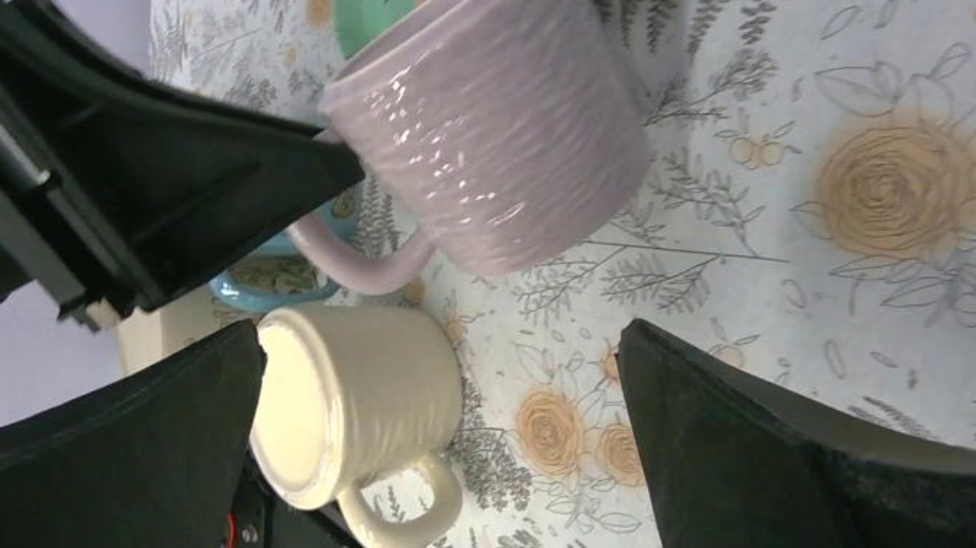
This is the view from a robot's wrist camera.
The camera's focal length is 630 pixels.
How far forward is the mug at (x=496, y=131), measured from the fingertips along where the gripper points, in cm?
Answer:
Around 6.6 cm forward.
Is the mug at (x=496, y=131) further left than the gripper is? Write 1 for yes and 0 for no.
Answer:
0
